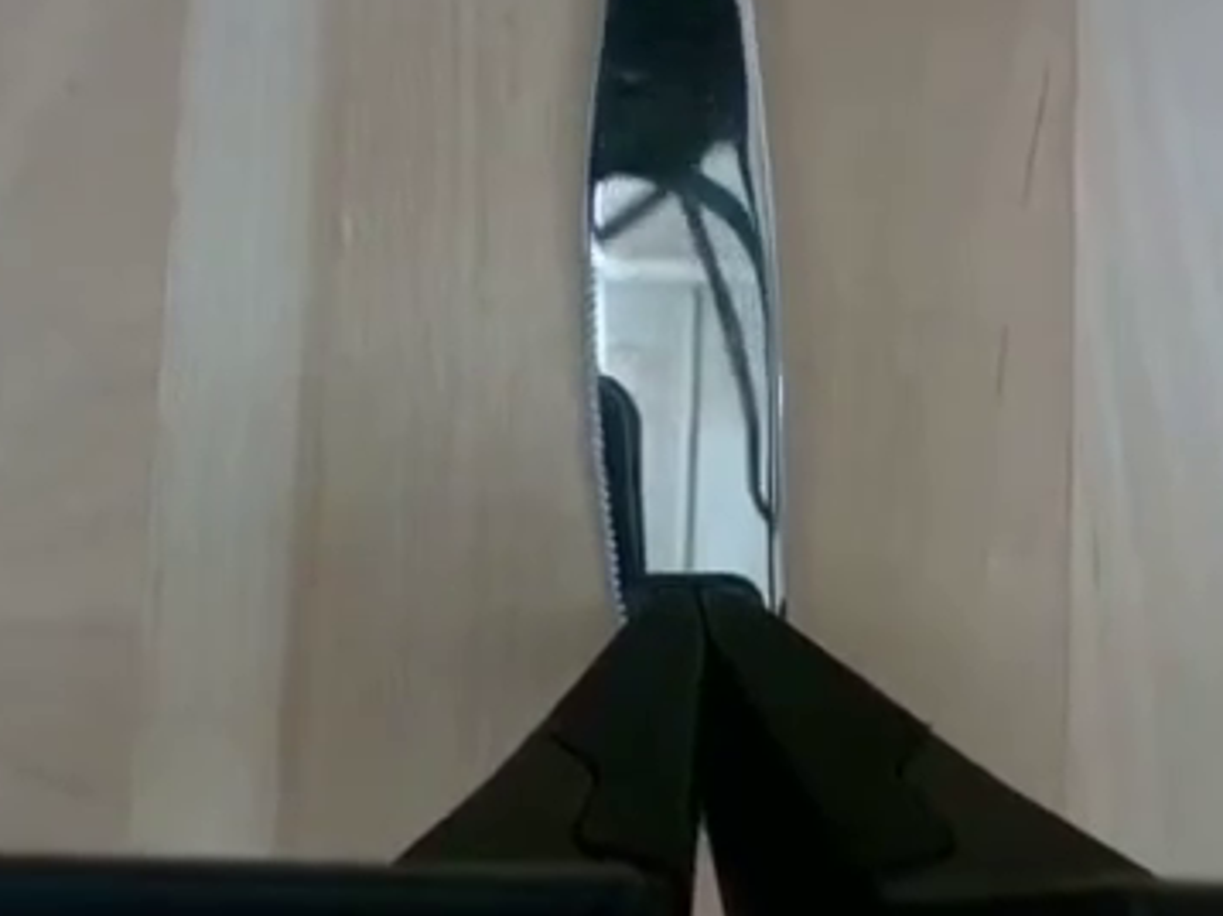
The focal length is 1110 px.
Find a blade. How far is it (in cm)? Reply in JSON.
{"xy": [681, 237], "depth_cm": 9.9}
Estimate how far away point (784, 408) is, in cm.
10.0
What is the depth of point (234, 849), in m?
0.094
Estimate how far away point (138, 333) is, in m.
0.094
